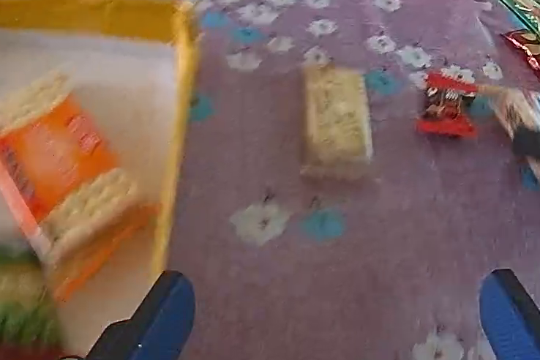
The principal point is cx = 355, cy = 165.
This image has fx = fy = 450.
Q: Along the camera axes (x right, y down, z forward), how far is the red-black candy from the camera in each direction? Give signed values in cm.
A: (7.1, -3.0, 28.2)
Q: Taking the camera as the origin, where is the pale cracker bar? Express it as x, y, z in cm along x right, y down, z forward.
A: (-0.1, -1.9, 25.7)
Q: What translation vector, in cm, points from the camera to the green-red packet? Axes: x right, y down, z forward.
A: (-13.0, 5.9, 13.4)
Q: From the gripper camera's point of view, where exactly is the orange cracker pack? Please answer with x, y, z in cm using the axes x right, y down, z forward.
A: (-13.2, 0.5, 18.2)
